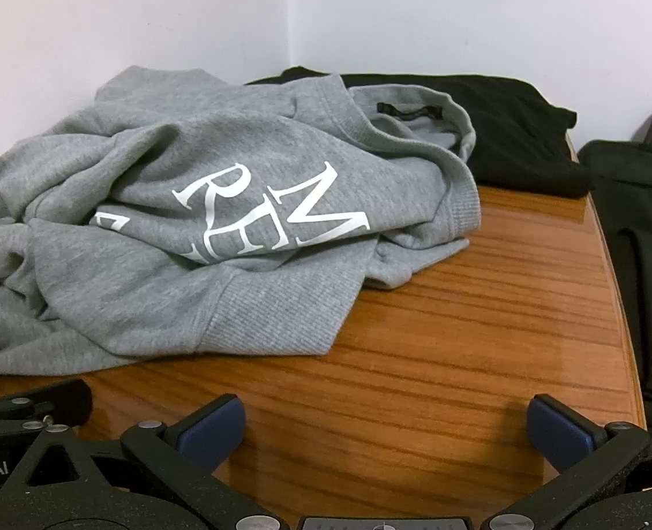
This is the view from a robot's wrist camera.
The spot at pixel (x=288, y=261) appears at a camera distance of 21 cm.
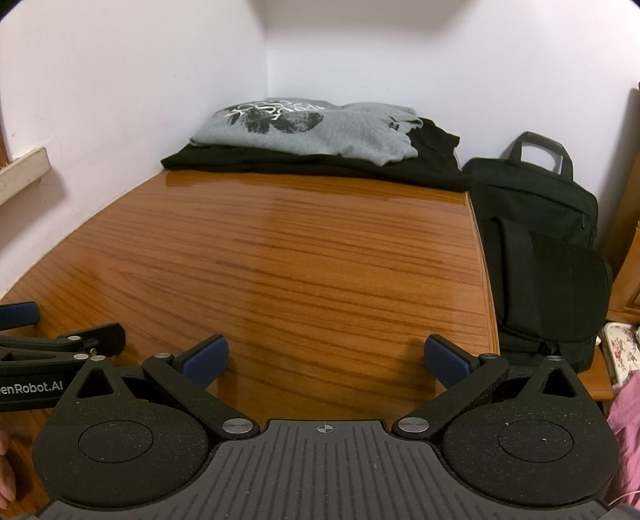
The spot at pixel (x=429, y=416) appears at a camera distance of 6 cm.
